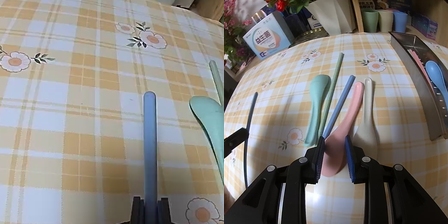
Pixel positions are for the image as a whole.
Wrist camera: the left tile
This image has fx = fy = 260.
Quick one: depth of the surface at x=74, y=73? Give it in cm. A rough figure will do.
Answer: 25 cm.
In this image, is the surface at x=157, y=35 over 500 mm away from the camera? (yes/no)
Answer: No.
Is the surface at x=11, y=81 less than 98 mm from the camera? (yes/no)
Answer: No.
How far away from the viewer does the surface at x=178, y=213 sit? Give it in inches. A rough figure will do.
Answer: 7 in.
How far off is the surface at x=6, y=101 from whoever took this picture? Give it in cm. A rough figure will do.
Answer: 21 cm.
